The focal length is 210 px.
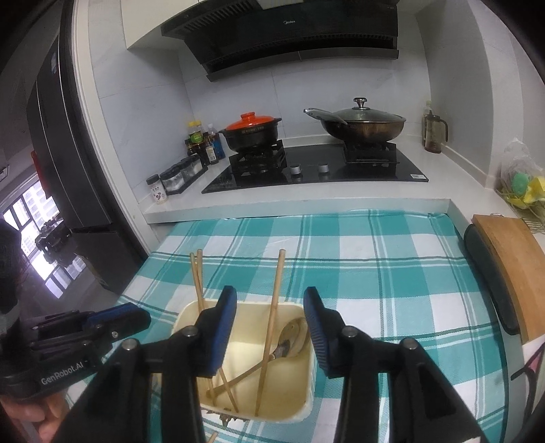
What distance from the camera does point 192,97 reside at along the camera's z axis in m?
0.911

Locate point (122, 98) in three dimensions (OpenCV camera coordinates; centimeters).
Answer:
(-56.5, -52.8, 52.5)

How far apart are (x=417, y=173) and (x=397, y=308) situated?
0.455 metres

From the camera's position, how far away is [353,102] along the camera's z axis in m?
0.774

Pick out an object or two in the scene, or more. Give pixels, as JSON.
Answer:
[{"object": "range hood", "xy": [290, 37]}]

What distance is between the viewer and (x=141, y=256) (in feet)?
2.566

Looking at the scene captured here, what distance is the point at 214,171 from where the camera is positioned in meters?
0.893

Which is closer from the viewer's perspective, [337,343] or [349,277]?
[337,343]

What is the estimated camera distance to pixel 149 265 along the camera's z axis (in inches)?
20.93

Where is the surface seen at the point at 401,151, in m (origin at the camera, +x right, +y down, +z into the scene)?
(0.556, -0.350, 0.696)

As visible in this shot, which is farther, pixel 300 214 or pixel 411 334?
pixel 300 214

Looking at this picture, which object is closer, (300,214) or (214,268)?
(214,268)

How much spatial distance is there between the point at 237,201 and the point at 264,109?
615 mm

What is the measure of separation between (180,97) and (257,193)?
2.541 ft

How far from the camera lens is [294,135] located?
3.154 feet

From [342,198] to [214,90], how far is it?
896 mm

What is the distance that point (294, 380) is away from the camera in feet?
0.799

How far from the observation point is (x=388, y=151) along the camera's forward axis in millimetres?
586
